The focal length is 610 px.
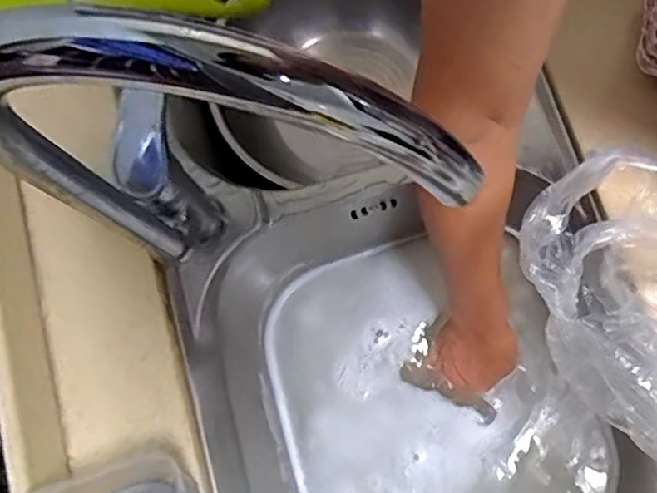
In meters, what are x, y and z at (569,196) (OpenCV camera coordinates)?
(0.138, -0.029, 0.331)

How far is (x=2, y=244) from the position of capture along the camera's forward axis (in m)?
0.532

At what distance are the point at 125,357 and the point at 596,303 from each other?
0.370 meters

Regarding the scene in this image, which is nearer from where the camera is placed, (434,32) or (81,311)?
(434,32)

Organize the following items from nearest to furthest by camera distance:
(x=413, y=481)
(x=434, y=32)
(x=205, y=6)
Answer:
(x=434, y=32) < (x=205, y=6) < (x=413, y=481)

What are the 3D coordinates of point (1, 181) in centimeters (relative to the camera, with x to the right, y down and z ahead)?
(-24.0, -4.6, 53.9)

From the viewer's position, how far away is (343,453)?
608 mm

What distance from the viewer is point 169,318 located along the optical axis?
0.532 metres

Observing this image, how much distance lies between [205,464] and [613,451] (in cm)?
37.0

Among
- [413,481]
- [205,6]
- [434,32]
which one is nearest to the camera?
[434,32]

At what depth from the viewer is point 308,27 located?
71.8 centimetres

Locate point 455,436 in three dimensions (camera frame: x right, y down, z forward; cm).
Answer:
(12.8, 19.2, 58.5)

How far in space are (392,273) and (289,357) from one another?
138 millimetres

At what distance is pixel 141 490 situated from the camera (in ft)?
1.593

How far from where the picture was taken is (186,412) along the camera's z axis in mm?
502

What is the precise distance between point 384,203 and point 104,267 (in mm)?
242

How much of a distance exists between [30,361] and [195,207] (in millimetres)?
167

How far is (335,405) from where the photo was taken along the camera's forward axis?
0.623 m

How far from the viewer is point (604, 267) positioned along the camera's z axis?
38.1cm

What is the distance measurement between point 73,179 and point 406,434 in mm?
388

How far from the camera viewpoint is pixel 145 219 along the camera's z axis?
438 mm

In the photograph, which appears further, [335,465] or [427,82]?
[335,465]
